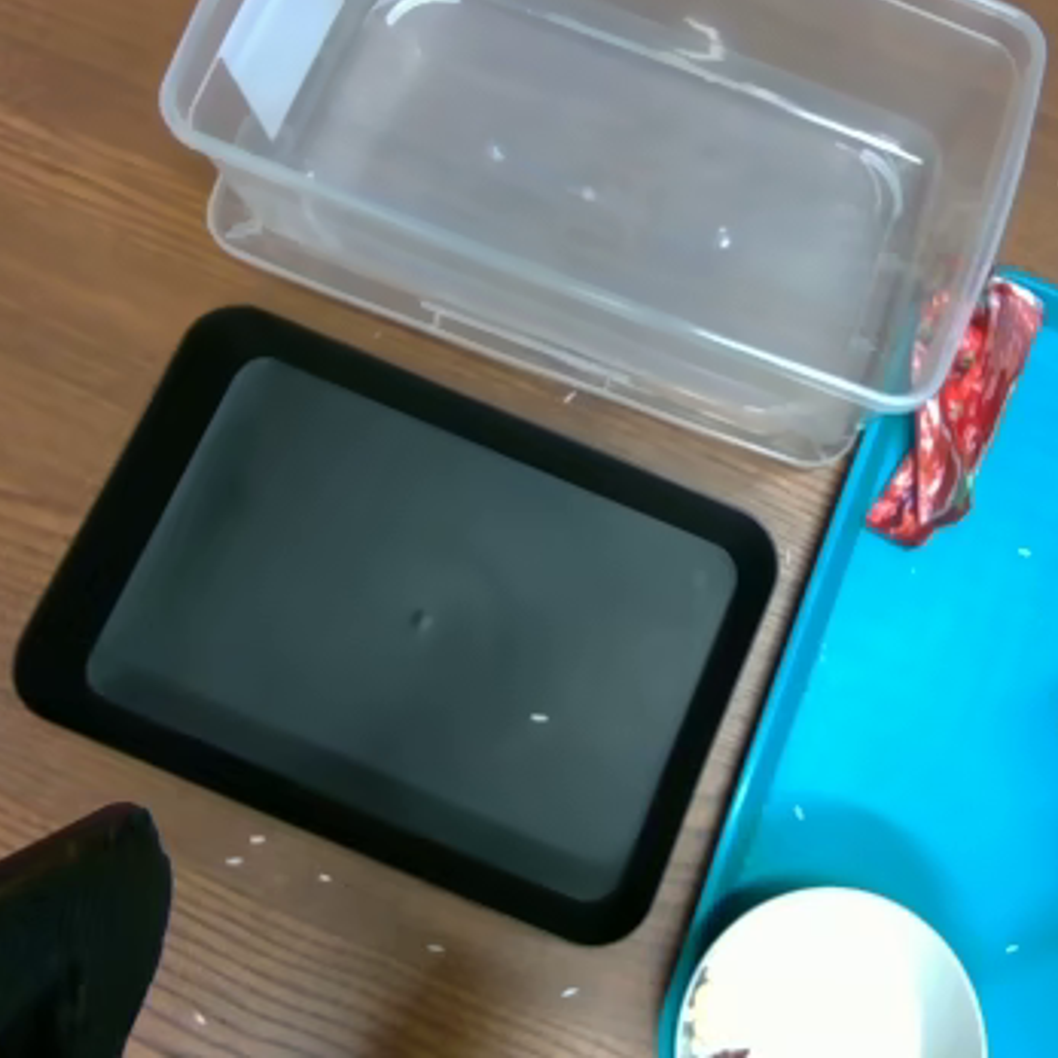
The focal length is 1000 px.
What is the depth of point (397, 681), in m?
0.427
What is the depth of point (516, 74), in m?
0.486
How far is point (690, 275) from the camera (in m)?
0.473
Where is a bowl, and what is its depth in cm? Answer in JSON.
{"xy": [833, 980], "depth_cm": 40.7}
